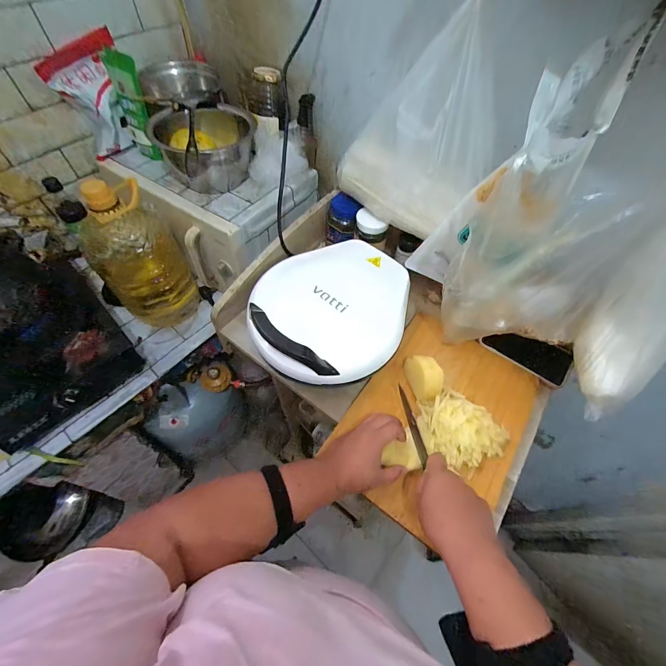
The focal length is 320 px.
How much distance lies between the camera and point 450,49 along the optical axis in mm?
425

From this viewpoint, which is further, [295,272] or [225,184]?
[225,184]

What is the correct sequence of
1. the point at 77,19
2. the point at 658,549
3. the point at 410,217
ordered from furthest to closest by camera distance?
the point at 658,549 > the point at 77,19 > the point at 410,217

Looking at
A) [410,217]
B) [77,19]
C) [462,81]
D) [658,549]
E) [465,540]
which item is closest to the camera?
[465,540]

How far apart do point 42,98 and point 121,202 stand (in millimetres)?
333

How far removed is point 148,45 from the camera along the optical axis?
0.745m

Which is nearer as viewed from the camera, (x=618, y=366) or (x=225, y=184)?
(x=618, y=366)

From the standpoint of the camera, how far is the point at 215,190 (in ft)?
2.314

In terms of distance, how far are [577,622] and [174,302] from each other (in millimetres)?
1405

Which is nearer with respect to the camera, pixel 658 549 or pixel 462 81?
pixel 462 81

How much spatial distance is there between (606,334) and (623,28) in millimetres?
351

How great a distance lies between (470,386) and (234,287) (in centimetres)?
46.6

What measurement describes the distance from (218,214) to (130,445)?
0.658m

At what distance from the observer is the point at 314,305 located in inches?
21.54

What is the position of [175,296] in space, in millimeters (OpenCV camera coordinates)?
(-374, -86, 768)

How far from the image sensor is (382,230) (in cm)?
63.4

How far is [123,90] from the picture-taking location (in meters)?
0.671

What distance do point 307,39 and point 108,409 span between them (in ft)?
2.780

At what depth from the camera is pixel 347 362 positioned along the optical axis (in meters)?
0.516

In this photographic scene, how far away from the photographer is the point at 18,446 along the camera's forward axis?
24.92 inches

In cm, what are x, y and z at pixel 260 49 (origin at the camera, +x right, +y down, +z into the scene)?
(-16.1, -63.0, 71.8)

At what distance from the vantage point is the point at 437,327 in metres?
0.622

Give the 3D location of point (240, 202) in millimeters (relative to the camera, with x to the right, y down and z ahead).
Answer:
(-198, -280, 695)
